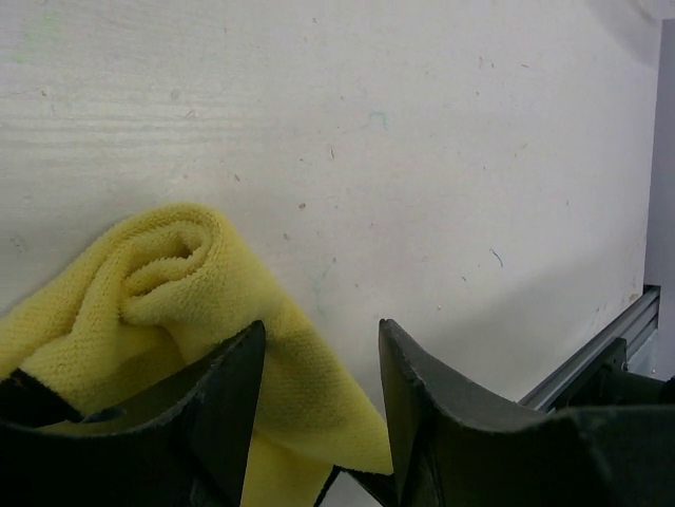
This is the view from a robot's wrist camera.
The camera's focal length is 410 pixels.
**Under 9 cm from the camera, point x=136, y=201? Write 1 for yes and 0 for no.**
0

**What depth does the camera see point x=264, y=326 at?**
approx. 14.2 cm

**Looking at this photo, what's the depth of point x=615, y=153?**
approx. 46.3 cm

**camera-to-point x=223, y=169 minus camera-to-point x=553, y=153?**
approx. -19.6 cm

